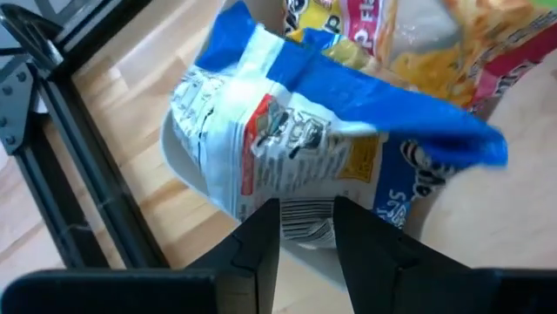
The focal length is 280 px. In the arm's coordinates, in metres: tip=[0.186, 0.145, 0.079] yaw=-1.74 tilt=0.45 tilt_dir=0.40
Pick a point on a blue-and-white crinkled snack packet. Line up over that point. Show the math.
Blue-and-white crinkled snack packet: at (314, 131)
Where the gripper would land: (306, 208)
Error right in the picture ≈ 0.008 m
Error up in the picture ≈ 0.026 m
Picture right, in the arm's axes = (cos(yaw), sin(yaw)) = (cos(-1.74), sin(-1.74)) = (-0.168, -0.986)
Picture up, in the arm's axes = (-sin(yaw), cos(yaw)) = (0.986, -0.168)
Move = error right × picture right + error up × picture up = 0.008 × (-0.168, -0.986) + 0.026 × (0.986, -0.168) = (0.024, -0.012) m
Target = tip + move = (0.186, 0.145) + (0.024, -0.012) = (0.210, 0.133) m
Length of the move = √(0.024² + (-0.012)²) = 0.027 m
Lined up before the move (within 0.02 m)? 0.027 ≥ 0.02, so no
